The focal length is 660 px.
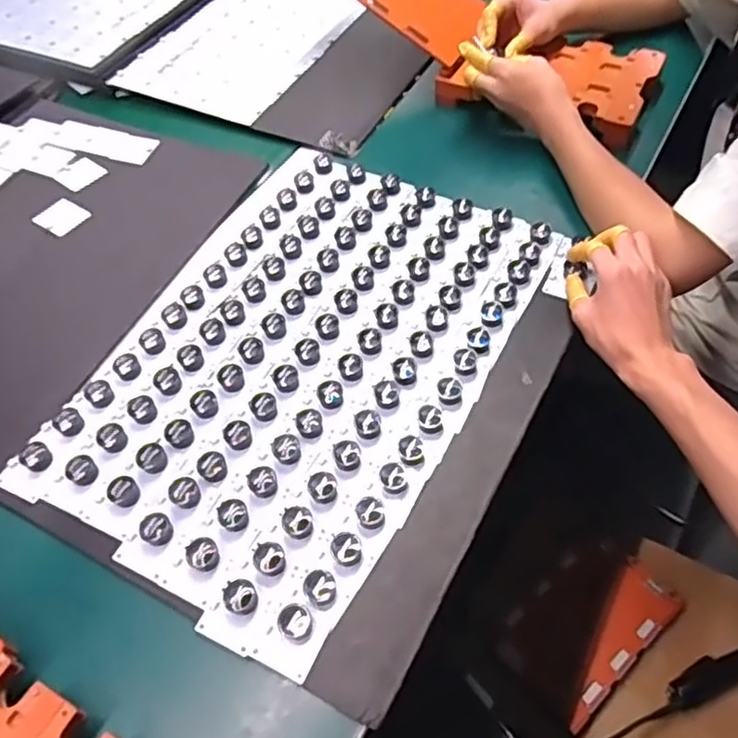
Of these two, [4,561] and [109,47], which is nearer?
[4,561]

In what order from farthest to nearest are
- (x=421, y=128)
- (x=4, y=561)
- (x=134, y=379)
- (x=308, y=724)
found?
(x=421, y=128)
(x=134, y=379)
(x=4, y=561)
(x=308, y=724)

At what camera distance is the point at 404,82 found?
2.836ft

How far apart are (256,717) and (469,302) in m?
0.39

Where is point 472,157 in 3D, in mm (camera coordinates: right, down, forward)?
(126, -257, 798)

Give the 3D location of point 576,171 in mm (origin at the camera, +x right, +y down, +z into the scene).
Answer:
(226, -214, 707)

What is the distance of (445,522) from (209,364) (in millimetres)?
258

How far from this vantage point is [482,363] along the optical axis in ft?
1.93

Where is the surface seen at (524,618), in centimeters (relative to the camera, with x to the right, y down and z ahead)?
(21.8, 34.7, 91.8)

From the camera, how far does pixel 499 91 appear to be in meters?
0.72

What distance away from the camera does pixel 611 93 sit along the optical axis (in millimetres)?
767

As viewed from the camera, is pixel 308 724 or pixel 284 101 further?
pixel 284 101

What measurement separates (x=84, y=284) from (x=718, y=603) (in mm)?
929

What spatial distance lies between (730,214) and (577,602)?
1.980 feet

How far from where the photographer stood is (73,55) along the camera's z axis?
87.2 centimetres

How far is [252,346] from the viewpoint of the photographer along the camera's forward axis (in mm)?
606

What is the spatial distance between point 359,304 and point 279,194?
17.5 centimetres

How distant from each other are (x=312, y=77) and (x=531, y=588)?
764 mm

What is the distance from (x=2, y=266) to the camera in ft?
2.35

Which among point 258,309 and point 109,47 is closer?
point 258,309

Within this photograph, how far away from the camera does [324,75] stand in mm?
875

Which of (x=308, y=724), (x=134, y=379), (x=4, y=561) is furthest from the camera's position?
(x=134, y=379)

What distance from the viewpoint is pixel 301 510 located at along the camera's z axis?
51.1 centimetres
